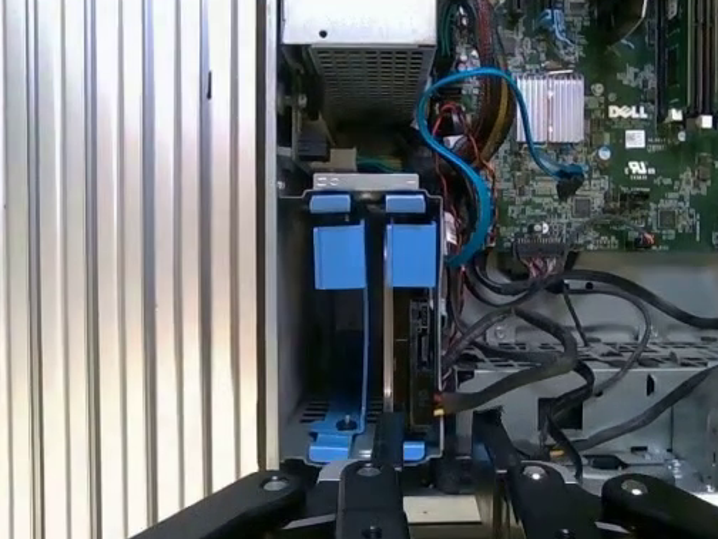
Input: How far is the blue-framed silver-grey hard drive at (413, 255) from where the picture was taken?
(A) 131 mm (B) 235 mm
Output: B
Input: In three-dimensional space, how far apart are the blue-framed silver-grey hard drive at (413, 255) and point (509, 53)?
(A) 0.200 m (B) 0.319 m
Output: A
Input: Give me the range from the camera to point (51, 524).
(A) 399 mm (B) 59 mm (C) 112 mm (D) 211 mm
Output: A
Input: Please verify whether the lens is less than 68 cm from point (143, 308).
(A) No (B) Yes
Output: B
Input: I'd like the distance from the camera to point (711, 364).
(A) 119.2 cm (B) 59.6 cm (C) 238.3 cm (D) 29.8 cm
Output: D
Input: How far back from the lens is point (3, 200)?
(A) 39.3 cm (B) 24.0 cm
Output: A
